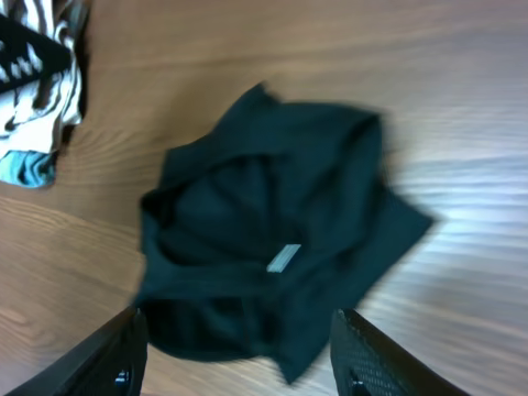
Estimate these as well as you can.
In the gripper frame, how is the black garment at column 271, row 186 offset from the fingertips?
26 millimeters to the right; 43 millimeters down; 199 millimeters forward
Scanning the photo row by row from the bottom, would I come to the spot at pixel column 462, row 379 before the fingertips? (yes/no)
yes
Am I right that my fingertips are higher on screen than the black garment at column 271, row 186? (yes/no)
no
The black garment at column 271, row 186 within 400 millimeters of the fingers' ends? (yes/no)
yes
